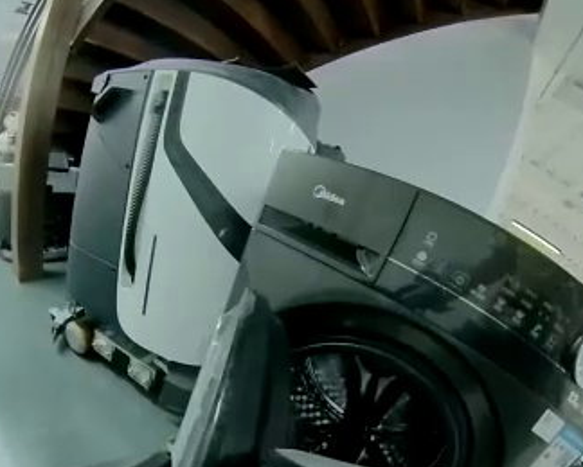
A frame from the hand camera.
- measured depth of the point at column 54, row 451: 40.3 centimeters
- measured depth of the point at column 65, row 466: 38.7 centimeters
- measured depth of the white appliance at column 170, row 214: 63.1 centimeters
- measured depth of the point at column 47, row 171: 102.0 centimeters
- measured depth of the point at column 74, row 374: 67.6 centimeters
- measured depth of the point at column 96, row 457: 46.0 centimeters
